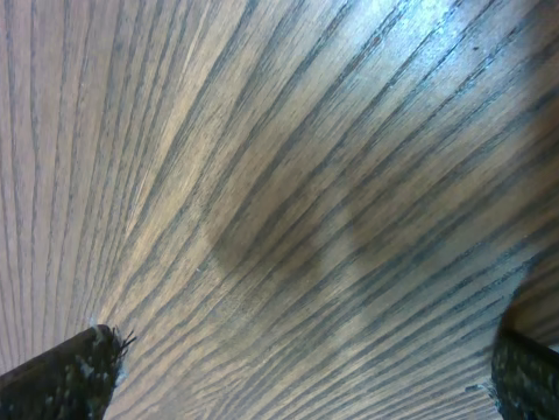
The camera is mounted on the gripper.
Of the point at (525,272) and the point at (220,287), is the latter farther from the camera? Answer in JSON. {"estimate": true}
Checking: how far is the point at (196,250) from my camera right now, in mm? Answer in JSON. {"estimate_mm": 135}
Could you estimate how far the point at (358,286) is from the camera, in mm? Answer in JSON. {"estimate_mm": 107}
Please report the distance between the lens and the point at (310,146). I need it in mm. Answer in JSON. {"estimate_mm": 94}
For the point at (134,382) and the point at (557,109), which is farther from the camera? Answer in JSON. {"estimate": "point at (134,382)"}
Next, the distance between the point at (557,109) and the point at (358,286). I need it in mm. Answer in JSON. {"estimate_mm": 65}
